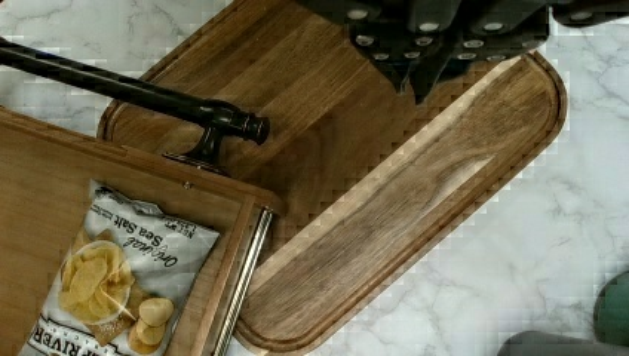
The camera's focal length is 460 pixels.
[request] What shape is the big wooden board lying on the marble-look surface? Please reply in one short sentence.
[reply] It is a long rectangle with rounded corners.
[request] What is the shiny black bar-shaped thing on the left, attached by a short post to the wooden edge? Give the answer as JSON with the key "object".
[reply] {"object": "drawer handle"}
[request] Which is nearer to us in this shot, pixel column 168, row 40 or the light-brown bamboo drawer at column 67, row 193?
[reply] The light-brown bamboo drawer at column 67, row 193
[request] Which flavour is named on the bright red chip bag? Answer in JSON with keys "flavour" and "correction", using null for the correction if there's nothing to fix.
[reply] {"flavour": "Original Sea Salt", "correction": "The bag is not bright red; it is mostly white or silvery grey."}
